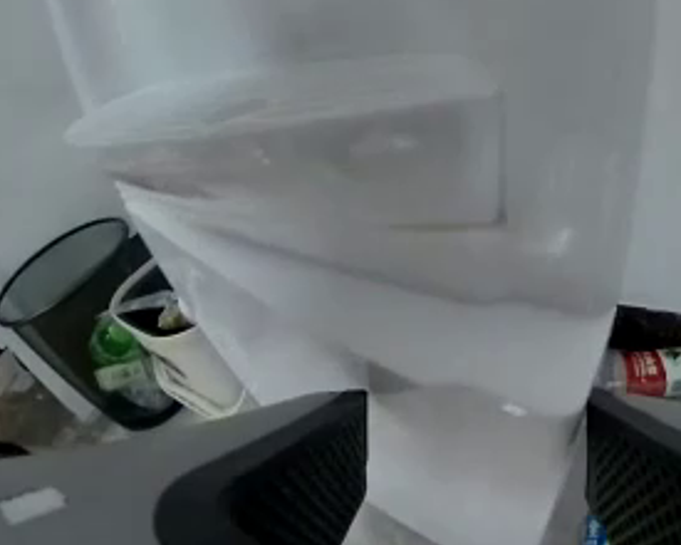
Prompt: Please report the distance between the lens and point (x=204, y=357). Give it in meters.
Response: 0.433 m

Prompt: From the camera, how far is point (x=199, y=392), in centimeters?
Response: 48.3 cm

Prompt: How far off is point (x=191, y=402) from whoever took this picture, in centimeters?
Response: 52.4 cm

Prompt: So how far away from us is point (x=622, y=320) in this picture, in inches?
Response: 15.3 in

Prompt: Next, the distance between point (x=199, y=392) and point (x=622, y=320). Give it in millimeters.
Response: 539 mm

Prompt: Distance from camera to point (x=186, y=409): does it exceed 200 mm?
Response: Yep

